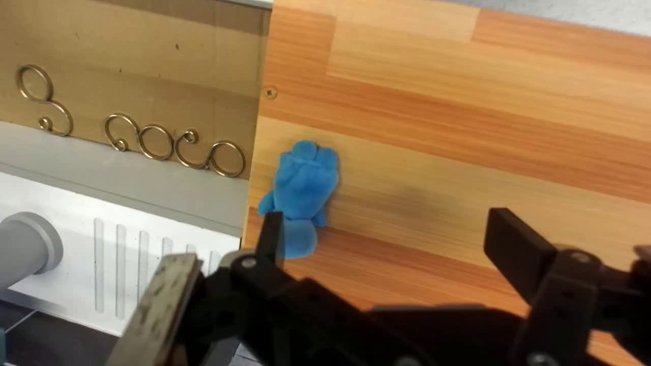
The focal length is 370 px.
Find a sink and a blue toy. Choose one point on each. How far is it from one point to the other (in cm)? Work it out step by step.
Sink: at (71, 251), depth ≈ 29.5 cm
Blue toy: at (305, 188), depth ≈ 21.9 cm
Gap in the image plane ≈ 19.6 cm
Depth gap = 29.5 - 21.9 = 7.6 cm
Distance = √(gap in the image plane² + depth gap²) = √(19.6² + 7.6²) = 21.0 cm
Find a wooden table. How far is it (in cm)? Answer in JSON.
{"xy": [483, 137], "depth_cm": 21.0}
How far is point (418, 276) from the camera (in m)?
0.246
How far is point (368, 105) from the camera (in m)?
0.217
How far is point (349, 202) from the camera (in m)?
0.239
